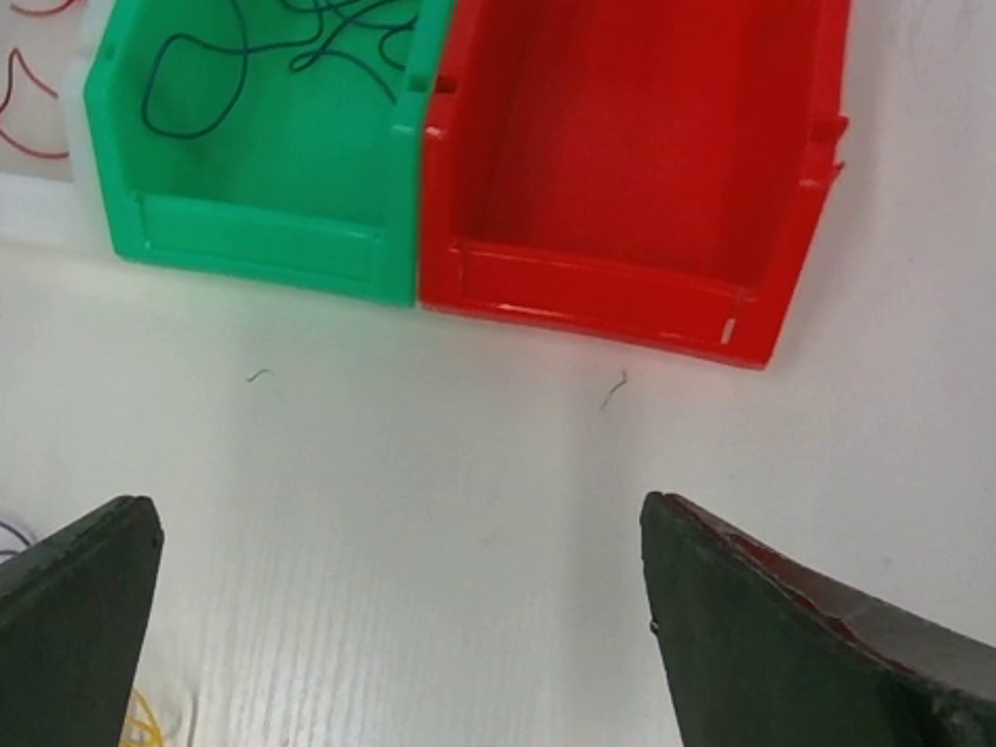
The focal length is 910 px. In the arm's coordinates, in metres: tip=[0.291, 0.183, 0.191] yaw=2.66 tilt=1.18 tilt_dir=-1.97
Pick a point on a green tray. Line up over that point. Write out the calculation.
Green tray: pixel (311, 235)
Going straight down, the gripper lands at: (499, 599)
Offset right in the picture ≈ -0.058 m
Offset up in the picture ≈ 0.122 m
Picture right, in the arm's axes = (cos(yaw), sin(yaw)) = (cos(2.66), sin(2.66)) = (-0.886, 0.463)
Picture up, in the arm's axes = (-sin(yaw), cos(yaw)) = (-0.463, -0.886)
Move = offset right × picture right + offset up × picture up = -0.058 × (-0.886, 0.463) + 0.122 × (-0.463, -0.886) = (-0.005, -0.135) m
Goal = tip + move = (0.291, 0.183) + (-0.005, -0.135) = (0.286, 0.048) m
Distance to move = √((-0.005)² + (-0.135)²) = 0.135 m
Lined up to begin with (within 0.02 m)? 0.135 ≥ 0.02, so no
